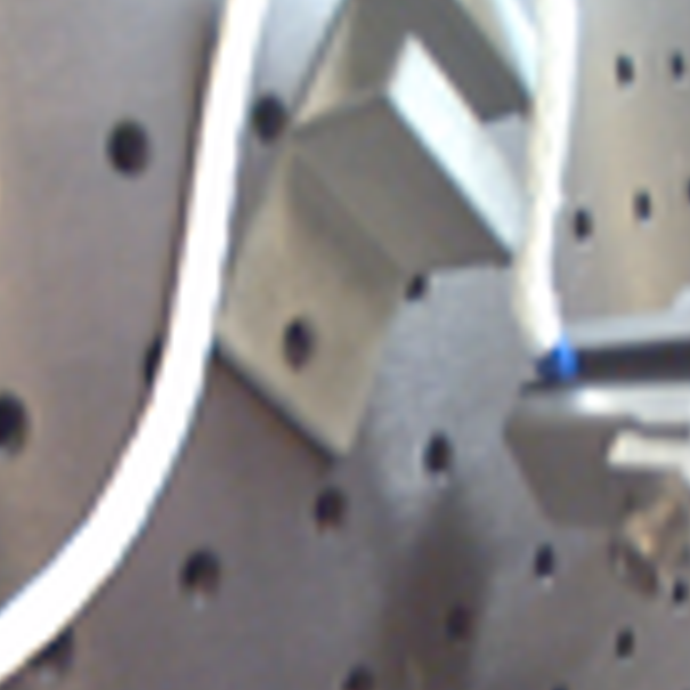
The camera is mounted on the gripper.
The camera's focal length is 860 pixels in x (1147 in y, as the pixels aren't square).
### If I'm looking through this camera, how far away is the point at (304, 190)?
13.4 cm

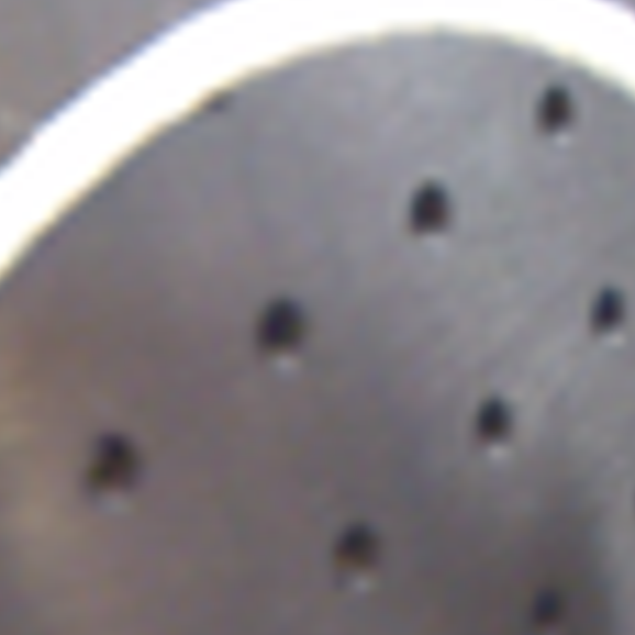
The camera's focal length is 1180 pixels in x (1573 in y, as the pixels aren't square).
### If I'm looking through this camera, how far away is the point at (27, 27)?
12.5 cm

